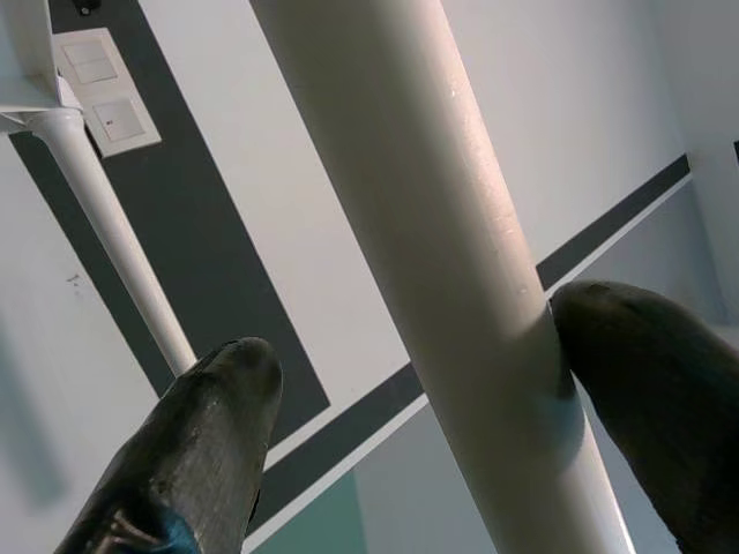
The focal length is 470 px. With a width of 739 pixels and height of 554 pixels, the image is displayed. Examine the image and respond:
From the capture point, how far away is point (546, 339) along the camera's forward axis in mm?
85

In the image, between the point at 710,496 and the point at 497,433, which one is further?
the point at 497,433

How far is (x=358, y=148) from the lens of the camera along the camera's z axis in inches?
3.06

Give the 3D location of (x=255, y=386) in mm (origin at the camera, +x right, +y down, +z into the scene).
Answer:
(-20, 20, 83)

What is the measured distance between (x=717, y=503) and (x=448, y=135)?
65mm

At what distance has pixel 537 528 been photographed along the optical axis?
9.0 cm

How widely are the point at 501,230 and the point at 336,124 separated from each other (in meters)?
0.034

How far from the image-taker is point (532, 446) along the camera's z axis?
0.090 meters

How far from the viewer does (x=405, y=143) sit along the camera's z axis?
0.076m

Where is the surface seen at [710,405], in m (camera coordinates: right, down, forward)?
(0.045, 0.018, 0.062)

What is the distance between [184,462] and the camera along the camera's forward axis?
2.40 inches

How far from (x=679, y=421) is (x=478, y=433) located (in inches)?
1.40

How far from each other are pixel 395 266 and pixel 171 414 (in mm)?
42

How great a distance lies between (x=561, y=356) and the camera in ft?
0.282

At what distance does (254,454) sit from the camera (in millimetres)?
78

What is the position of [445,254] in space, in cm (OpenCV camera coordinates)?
(1.3, -0.3, 7.9)

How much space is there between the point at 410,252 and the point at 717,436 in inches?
1.96

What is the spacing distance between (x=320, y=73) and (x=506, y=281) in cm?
4.7

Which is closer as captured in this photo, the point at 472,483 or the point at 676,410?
the point at 676,410

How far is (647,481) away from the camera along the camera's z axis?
74mm
